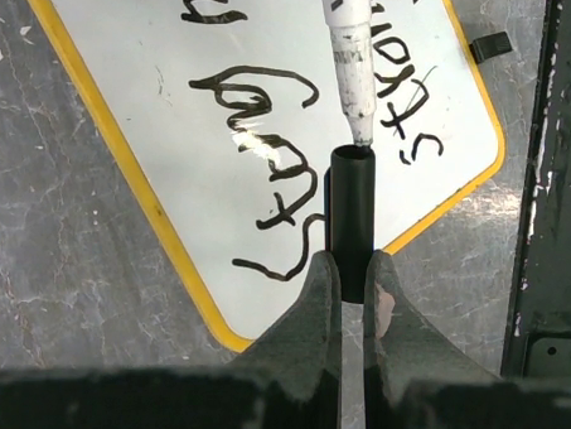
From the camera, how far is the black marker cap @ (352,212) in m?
From where the picture was taken, the black marker cap @ (352,212) is about 0.130 m away.
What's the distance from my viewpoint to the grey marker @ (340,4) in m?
The estimated depth of the grey marker @ (340,4) from the camera is 0.107 m.
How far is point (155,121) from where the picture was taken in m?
The distance from the camera to point (155,121) is 0.214 m.
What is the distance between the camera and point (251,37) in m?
Point (251,37) is at a depth of 0.237 m.
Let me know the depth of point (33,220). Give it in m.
Point (33,220) appears at a camera distance of 0.403 m.
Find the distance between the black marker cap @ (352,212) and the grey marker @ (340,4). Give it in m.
As the crow flies, the black marker cap @ (352,212) to the grey marker @ (340,4) is 0.048 m.
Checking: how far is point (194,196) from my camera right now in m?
The distance between the lens and point (194,196) is 0.220 m.
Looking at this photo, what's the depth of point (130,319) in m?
The estimated depth of point (130,319) from the camera is 0.412 m.
